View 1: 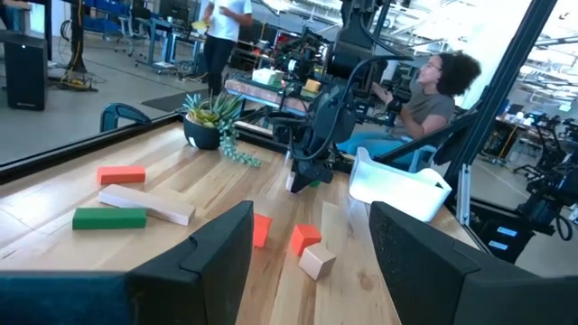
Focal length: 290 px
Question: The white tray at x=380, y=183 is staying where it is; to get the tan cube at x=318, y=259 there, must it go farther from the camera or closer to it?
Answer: farther

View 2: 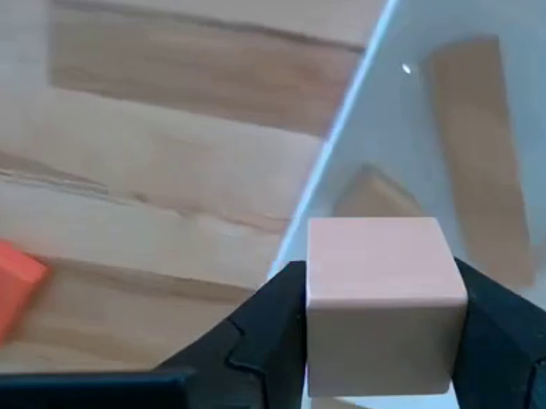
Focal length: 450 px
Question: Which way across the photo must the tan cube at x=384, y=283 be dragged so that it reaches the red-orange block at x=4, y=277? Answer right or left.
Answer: left

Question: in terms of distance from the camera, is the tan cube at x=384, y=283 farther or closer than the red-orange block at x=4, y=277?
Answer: closer

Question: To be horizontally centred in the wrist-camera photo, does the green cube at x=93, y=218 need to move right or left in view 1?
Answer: right

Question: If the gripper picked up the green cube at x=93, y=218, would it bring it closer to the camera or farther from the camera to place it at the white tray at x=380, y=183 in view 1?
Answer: farther

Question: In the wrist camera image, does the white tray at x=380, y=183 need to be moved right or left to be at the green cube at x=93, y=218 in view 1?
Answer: left

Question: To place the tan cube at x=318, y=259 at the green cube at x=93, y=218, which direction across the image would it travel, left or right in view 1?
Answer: left

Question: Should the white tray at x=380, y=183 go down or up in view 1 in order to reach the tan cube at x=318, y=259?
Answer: down

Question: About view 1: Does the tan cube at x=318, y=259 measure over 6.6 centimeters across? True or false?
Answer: False

